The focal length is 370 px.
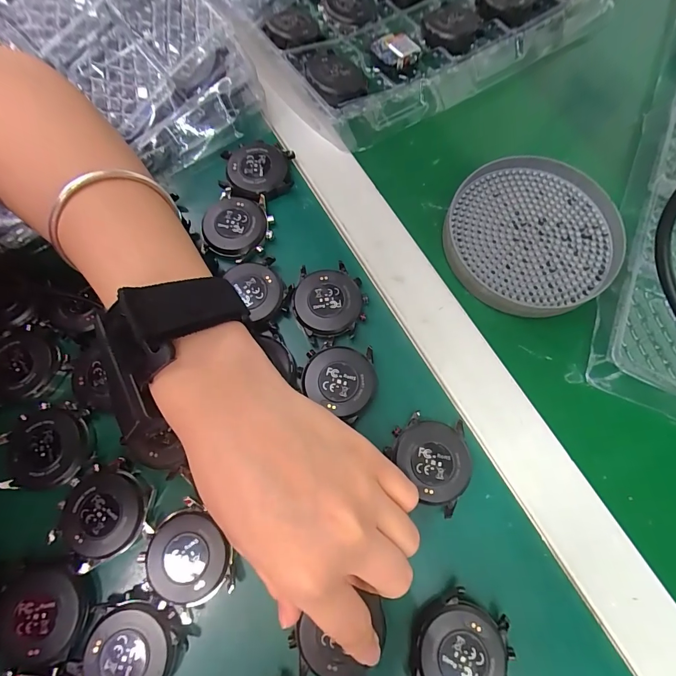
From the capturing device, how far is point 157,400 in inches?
6.35

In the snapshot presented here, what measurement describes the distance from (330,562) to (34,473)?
0.181m

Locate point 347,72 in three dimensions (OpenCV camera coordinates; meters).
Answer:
(0.007, -0.196, 0.272)

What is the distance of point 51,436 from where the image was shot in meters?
0.211

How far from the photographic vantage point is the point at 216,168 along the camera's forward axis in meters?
0.271

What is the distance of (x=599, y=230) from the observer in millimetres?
256

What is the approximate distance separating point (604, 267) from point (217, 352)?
254 mm

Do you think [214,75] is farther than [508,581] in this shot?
Yes

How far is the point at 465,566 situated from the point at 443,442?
67 mm

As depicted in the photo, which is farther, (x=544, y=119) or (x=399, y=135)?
(x=544, y=119)

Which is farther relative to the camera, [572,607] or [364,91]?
[364,91]

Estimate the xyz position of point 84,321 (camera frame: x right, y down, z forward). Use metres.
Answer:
(-0.159, -0.010, 0.232)

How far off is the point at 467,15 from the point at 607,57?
0.515ft

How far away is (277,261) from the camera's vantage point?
24.6 cm

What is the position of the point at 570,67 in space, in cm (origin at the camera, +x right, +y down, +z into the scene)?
(21.2, -24.7, 33.7)

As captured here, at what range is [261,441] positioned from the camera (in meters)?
0.151

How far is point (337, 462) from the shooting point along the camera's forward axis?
0.158 metres

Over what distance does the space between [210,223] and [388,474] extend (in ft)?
0.644

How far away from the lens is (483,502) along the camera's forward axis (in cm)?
20.9

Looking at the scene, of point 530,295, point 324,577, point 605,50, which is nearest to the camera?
point 324,577

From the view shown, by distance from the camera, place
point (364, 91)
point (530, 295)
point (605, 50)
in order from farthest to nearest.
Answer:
point (605, 50), point (364, 91), point (530, 295)

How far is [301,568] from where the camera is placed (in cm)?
13.3

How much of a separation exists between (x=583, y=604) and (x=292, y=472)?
17.7 cm
